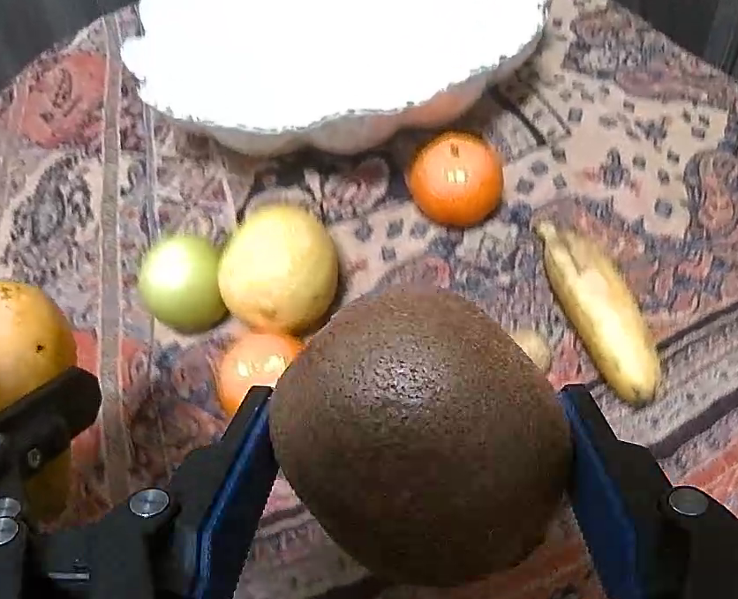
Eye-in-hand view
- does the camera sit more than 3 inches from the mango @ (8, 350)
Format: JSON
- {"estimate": true}
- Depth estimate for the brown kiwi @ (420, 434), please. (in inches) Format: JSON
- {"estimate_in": 3.5}
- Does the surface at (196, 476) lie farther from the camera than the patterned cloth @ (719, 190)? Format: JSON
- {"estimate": false}
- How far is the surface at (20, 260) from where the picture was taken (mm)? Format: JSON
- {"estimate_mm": 312}
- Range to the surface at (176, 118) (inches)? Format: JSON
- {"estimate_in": 10.8}
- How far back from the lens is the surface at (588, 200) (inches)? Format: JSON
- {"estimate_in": 10.8}
